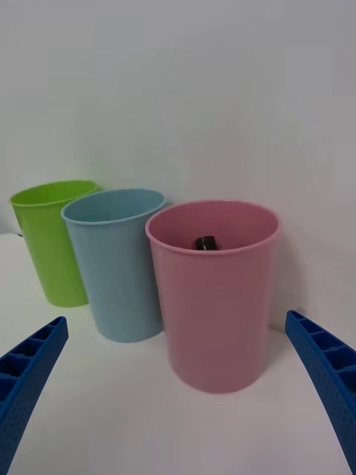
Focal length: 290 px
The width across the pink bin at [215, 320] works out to 13.5 centimeters.
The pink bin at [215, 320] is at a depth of 33.5 centimeters.
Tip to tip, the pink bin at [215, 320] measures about 26.3 centimeters.
